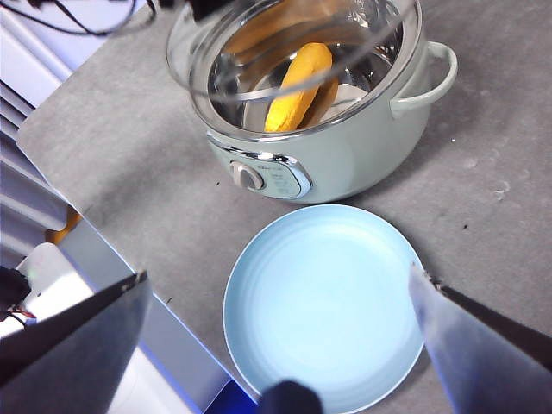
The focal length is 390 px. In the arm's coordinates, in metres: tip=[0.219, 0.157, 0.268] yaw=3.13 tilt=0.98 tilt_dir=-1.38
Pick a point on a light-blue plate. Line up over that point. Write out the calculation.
Light-blue plate: at (319, 310)
Going straight down, the gripper lands at: (364, 390)
Gap right in the picture ≈ -0.036 m
Gap up in the picture ≈ 0.074 m
Picture right, in the arm's axes = (cos(yaw), sin(yaw)) = (cos(3.13), sin(3.13)) = (-1.000, 0.012)
Picture up, in the arm's axes = (-sin(yaw), cos(yaw)) = (-0.012, -1.000)
Move = gap right × picture right + gap up × picture up = -0.036 × (-1.000, 0.012) + 0.074 × (-0.012, -1.000) = (0.035, -0.074) m
Target = tip + move = (0.219, 0.157) + (0.035, -0.074) = (0.254, 0.083) m
Length of the move = √(0.035² + (-0.074)²) = 0.082 m
Lined up to begin with (within 0.02 m)? 0.082 ≥ 0.02, so no
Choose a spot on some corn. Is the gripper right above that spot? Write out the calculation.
Corn: at (286, 112)
Going straight down, the gripper lands at: (364, 390)
Gap right in the picture ≈ -0.043 m
Gap up in the picture ≈ 0.258 m
Picture right, in the arm's axes = (cos(yaw), sin(yaw)) = (cos(3.13), sin(3.13)) = (-1.000, 0.012)
Picture up, in the arm's axes = (-sin(yaw), cos(yaw)) = (-0.012, -1.000)
Move = gap right × picture right + gap up × picture up = -0.043 × (-1.000, 0.012) + 0.258 × (-0.012, -1.000) = (0.040, -0.259) m
Target = tip + move = (0.219, 0.157) + (0.040, -0.259) = (0.259, -0.102) m
Length of the move = √(0.040² + (-0.259)²) = 0.262 m
Lined up (within 0.02 m)? 0.262 ≥ 0.02, so no
